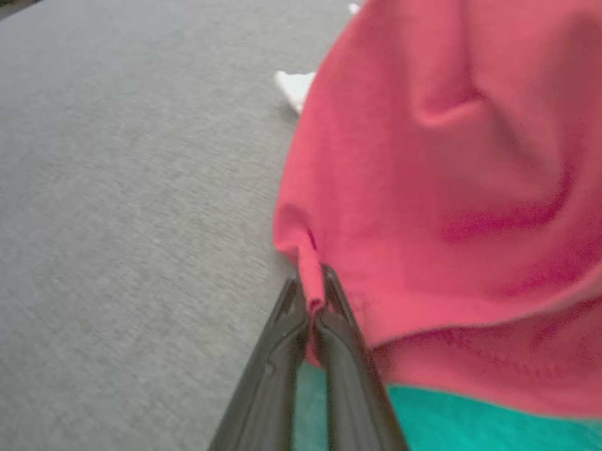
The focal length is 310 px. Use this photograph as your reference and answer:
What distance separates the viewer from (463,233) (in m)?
0.093

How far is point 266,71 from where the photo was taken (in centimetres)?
16.9

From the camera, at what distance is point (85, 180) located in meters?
0.139

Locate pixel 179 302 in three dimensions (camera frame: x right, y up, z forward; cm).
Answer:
(-4.0, -2.5, 10.0)

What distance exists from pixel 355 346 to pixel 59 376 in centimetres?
9.6

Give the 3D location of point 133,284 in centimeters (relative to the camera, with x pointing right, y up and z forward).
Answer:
(-5.8, -2.1, 10.7)

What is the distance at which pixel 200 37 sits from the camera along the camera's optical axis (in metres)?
0.203

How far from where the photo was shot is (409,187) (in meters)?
0.101

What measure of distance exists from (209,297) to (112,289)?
37 millimetres

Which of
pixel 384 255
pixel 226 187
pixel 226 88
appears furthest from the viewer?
pixel 226 88

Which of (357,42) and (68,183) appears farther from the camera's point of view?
(68,183)

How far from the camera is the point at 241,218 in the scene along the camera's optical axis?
0.115 m

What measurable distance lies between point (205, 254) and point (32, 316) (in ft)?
0.218

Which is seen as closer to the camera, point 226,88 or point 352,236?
point 352,236

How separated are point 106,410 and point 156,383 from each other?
0.017 metres

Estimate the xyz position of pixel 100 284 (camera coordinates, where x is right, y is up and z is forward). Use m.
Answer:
(-0.072, -0.021, 0.109)

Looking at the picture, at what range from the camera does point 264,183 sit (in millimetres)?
122

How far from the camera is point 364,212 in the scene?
0.338 feet

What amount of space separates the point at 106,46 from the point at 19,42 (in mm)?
103

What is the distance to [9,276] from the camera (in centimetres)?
11.8

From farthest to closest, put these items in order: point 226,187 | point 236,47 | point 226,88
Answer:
1. point 236,47
2. point 226,88
3. point 226,187

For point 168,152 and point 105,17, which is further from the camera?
point 105,17
